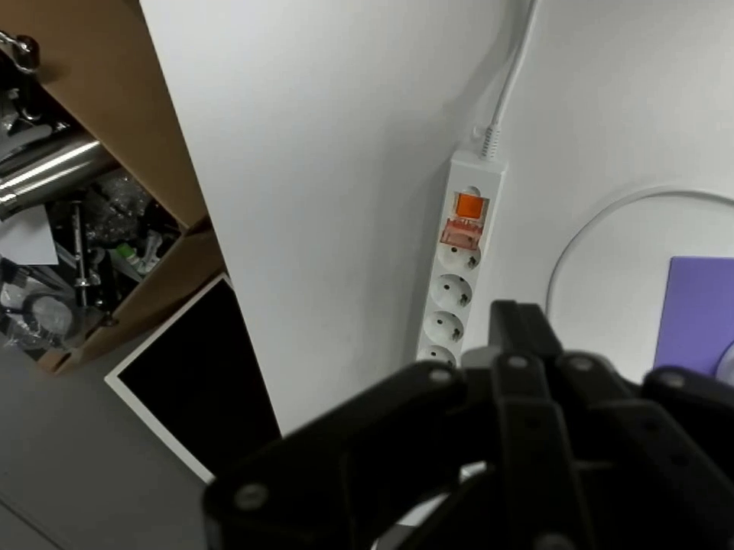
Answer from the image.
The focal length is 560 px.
Tell me the distance from the viewpoint to the purple mat seen at x=713, y=296. Report lengths in cm. Tell me briefly.
Roughly 48.4 centimeters.

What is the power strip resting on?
It is resting on a smooth white surface that looks like a tabletop.

how far between the main adapter seen at x=456, y=263 and the spot at pixel x=353, y=91
Report lengths in cm. Tell me briefly.
About 18.0 centimeters.

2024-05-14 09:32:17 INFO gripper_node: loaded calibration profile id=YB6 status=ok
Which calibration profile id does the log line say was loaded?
The log line says calibration profile YB6 was loaded.

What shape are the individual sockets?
Round, with two small holes each

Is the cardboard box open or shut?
The cardboard box is open, with its jumbled contents showing.

Give the depth of the main adapter seen at x=456, y=263 relative to the camera. Report lengths in cm. Answer in a sentence.
I'd say 51.4 centimeters.

